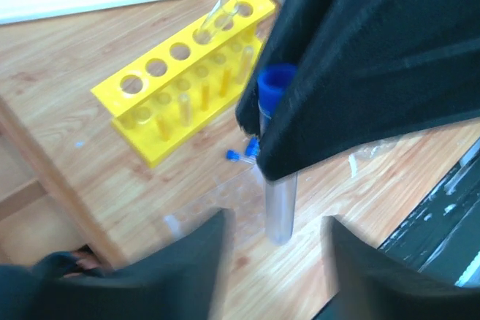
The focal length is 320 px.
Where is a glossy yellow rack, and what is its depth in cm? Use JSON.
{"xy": [169, 82], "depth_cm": 33.6}
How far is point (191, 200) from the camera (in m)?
0.400
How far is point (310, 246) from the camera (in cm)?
42.4
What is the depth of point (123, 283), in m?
0.060
